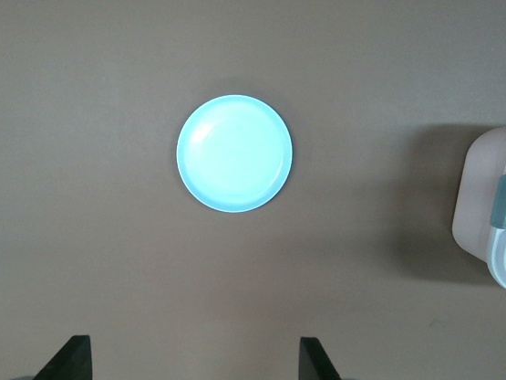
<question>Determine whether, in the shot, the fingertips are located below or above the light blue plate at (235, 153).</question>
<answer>below</answer>
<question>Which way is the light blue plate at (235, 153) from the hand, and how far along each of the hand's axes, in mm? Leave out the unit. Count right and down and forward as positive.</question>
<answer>+39, -139, +421</answer>
